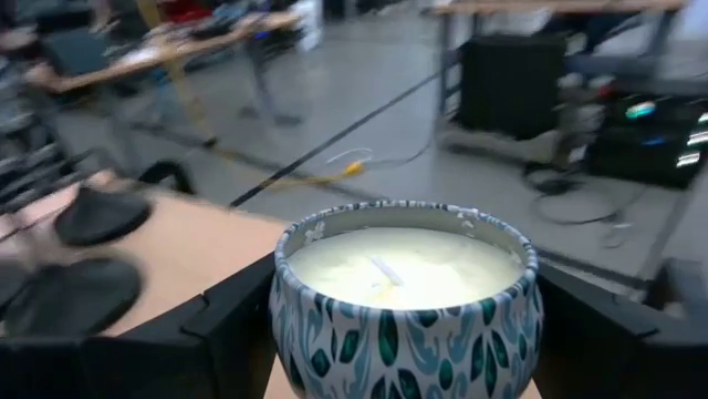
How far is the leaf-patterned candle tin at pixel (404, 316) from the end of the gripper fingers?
About 4.5 cm
